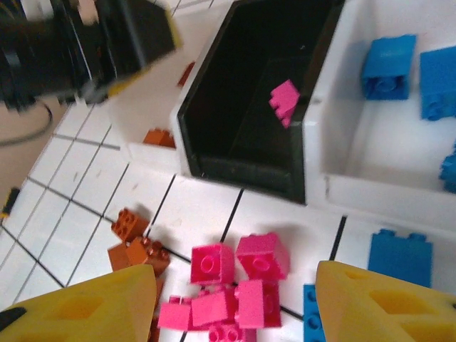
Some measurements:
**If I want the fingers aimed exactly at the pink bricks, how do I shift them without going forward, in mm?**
14 millimeters right and 97 millimeters down.

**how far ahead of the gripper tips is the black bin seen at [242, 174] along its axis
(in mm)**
Approximately 146 millimeters.

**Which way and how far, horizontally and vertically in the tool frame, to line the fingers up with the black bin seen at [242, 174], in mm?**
The gripper should go 10 millimeters right and 35 millimeters down.

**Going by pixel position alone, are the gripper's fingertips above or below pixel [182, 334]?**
The gripper's fingertips appear above pixel [182, 334] in the picture.

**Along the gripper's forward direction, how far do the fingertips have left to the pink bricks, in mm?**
66 millimeters in the pointing direction.

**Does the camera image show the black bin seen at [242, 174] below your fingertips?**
No.

